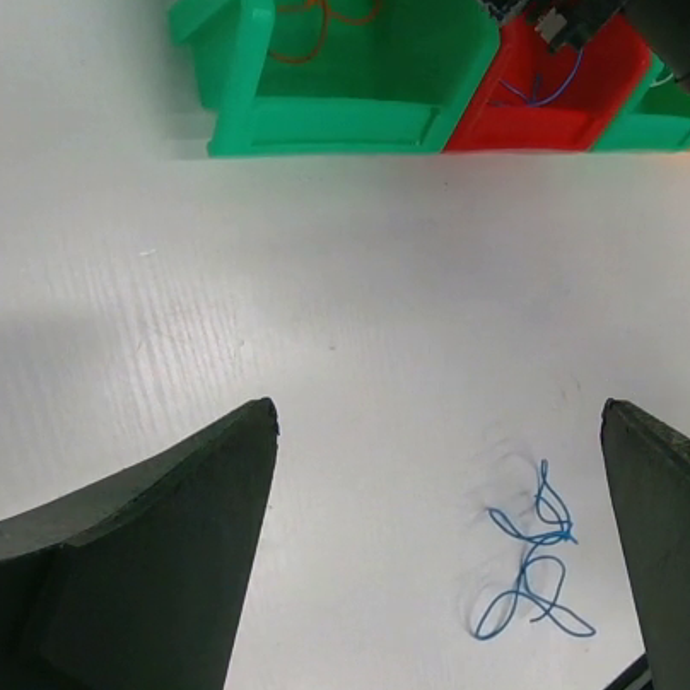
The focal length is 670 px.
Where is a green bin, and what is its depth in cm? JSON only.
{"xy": [390, 86], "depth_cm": 34.9}
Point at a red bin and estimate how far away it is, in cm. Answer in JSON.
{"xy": [526, 77], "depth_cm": 41.4}
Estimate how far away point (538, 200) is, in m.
0.434
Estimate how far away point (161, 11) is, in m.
0.277
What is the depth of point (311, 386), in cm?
33.0
